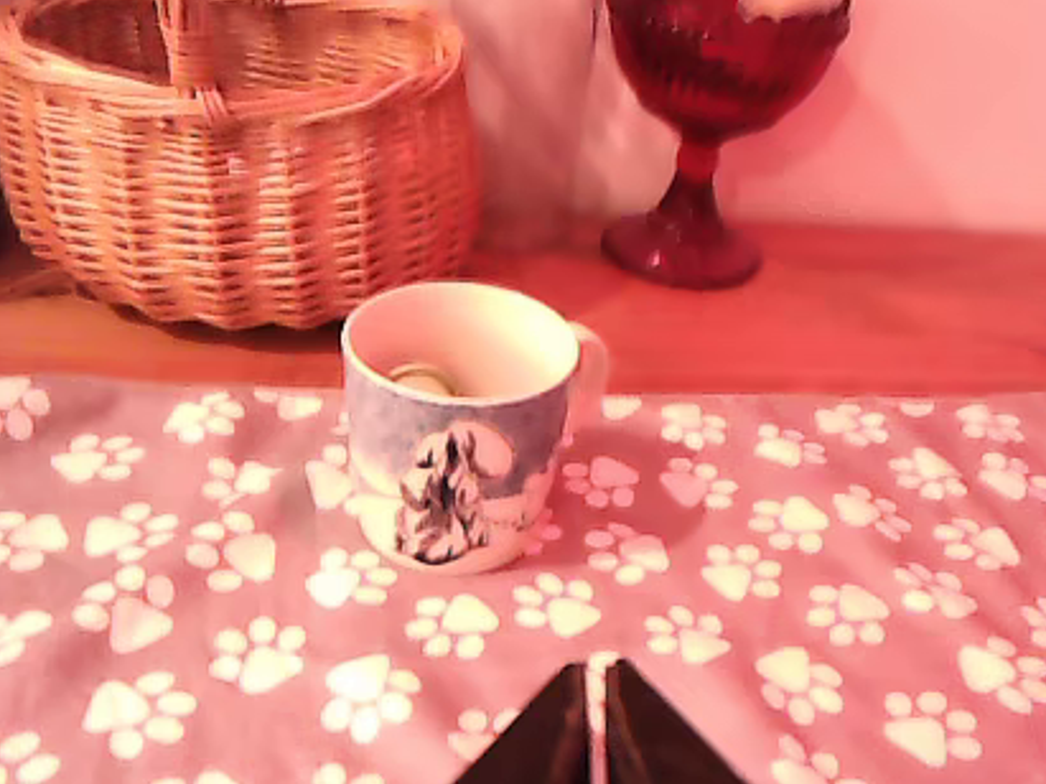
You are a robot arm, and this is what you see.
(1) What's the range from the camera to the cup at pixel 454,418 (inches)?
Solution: 14.7 inches
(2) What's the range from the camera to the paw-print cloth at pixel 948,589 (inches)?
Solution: 17.3 inches
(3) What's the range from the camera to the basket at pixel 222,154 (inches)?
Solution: 18.4 inches
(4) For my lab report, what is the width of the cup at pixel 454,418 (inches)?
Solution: 3.3 inches
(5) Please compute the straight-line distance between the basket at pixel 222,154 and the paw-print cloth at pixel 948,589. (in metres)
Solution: 0.335 metres
